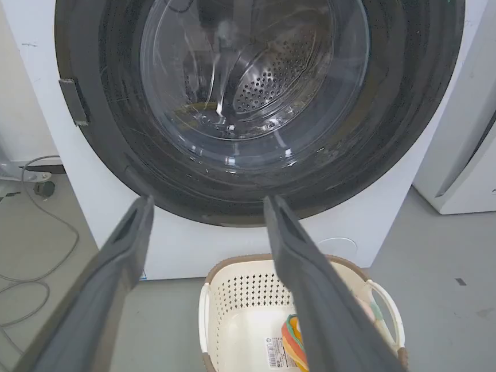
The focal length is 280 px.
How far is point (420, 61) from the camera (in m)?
0.339
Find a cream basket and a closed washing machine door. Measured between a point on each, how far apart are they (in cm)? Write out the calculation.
Cream basket: pixel (239, 259), depth: about 53.8 cm
Closed washing machine door: pixel (108, 131), depth: about 39.4 cm
Offset in the image plane: about 29.4 cm
Depth offset = 53.8 - 39.4 = 14.4 cm
Straight-line distance = sqrt(offset in the image plane^2 + depth offset^2) = sqrt(29.4^2 + 14.4^2) = 32.7 cm
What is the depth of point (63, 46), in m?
0.329
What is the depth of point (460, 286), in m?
0.631
